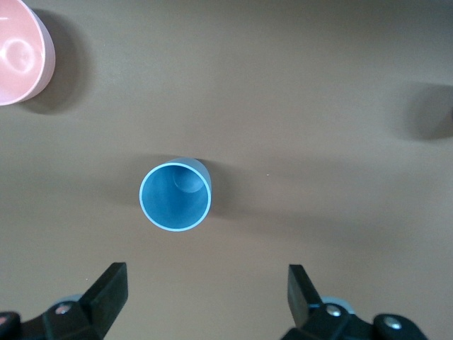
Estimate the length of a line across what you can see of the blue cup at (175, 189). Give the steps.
Actual size: about 8.3 cm
Edge pixels: (175, 159), (175, 231)
Size in pixels = 231 - 159 = 72 px
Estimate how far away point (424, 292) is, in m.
0.440
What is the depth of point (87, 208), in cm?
41.8
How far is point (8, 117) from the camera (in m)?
0.390
